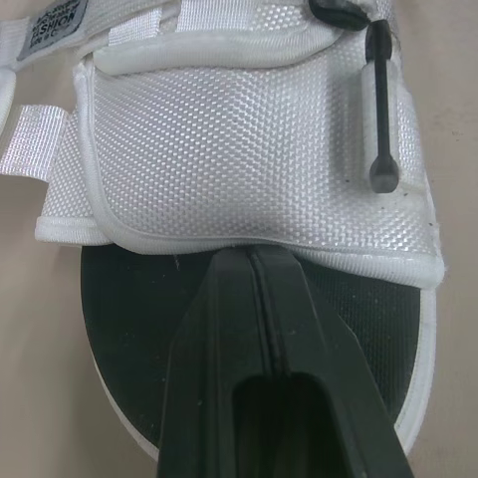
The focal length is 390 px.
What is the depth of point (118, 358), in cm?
10.5
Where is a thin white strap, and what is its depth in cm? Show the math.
Position in the image: (28, 146)
Edge pixels: (18, 176), (41, 106)
Apparent size = √((41 − 18)² + (176 − 106)²) = 74 px
True size ≈ 2.5 cm
Depth = focal length × true size ÷ apparent size = 390 × 2.5 ÷ 74 = 13.2 cm
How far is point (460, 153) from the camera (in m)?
0.109
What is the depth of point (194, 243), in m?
0.093
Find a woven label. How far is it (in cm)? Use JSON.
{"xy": [61, 19], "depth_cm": 11.1}
